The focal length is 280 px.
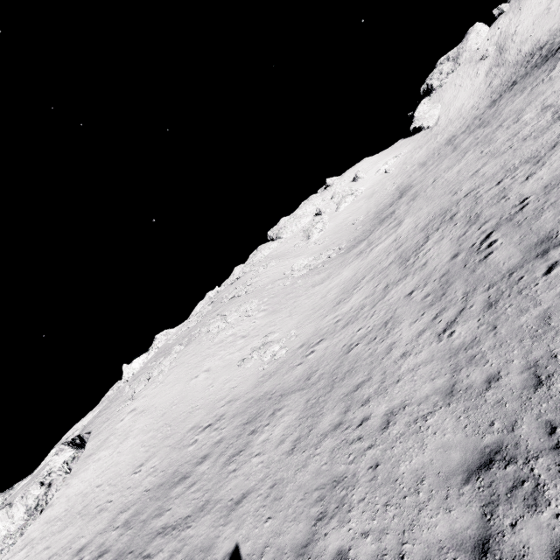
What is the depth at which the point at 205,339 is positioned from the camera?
32469 mm

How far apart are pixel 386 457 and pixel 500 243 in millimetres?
11322

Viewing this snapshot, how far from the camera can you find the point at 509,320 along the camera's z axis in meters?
8.95

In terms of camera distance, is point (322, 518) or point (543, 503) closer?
point (543, 503)

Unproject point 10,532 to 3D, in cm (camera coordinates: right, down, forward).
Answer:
(-1863, 1743, 1933)

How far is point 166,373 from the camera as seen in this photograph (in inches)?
1206

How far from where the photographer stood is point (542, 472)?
5.17 m

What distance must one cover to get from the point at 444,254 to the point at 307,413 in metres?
12.2

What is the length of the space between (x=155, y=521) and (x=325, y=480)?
30.4 feet

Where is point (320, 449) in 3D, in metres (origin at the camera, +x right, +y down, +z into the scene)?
(1.45, 6.02, 9.95)

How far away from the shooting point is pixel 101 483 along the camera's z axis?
19.4m

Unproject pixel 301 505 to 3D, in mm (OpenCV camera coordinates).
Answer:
(635, 6676, 8297)

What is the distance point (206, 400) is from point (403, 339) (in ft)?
50.5

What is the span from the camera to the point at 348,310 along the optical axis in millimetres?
20250

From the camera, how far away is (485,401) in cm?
726

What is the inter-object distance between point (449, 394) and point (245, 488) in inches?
322

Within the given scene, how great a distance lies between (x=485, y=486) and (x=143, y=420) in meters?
25.7

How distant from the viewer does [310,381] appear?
49.3 ft

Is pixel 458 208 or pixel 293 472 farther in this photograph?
pixel 458 208

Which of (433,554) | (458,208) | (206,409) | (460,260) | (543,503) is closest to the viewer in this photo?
(543,503)

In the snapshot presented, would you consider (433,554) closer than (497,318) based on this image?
Yes

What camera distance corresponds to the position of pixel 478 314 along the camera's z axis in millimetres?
10297

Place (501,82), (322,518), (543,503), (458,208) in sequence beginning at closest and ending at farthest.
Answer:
(543,503) → (322,518) → (458,208) → (501,82)
